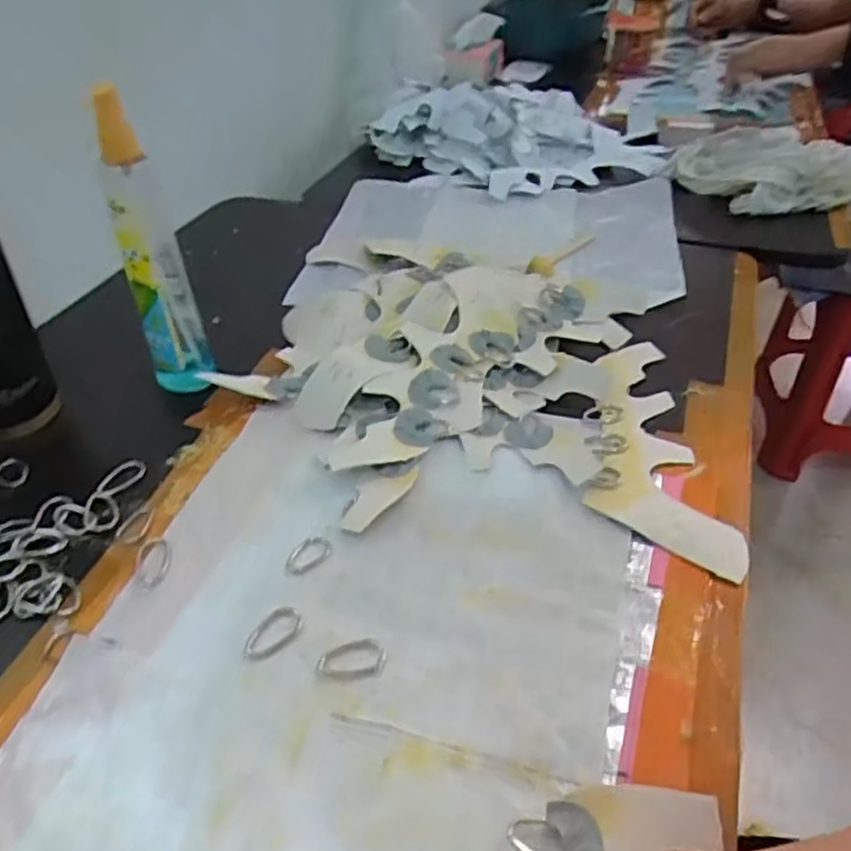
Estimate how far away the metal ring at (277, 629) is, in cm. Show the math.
Edges: (246, 659), (296, 612)
True size ≈ 3.6 cm
Size in pixels = √((296 - 246)² + (659 - 612)²) = 69 px
Focal length ≈ 730 px
Distance = focal length · true size / size in pixels = 730 · 3.6 / 69 = 38.1 cm
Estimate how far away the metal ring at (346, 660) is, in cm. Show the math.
Edges: (315, 669), (386, 653)
True size ≈ 3.7 cm
Size in pixels = √((386 - 315)² + (669 - 653)²) = 73 px
Distance = focal length · true size / size in pixels = 730 · 3.7 / 73 = 37.0 cm
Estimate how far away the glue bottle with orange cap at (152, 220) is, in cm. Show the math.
Edges: (100, 83), (191, 393)
True size ≈ 22.4 cm
Size in pixels = √((191 - 100)² + (393 - 83)²) = 323 px
Distance = focal length · true size / size in pixels = 730 · 22.4 / 323 = 50.6 cm
